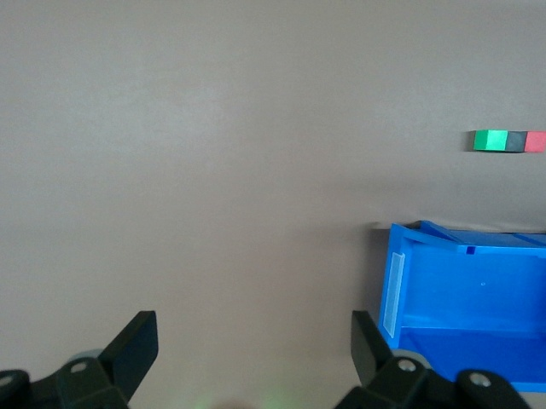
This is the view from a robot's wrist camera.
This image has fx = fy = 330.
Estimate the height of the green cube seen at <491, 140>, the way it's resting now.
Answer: 0.027 metres
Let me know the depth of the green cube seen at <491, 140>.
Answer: 0.570 metres
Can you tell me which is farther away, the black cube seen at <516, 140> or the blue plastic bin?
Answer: the blue plastic bin
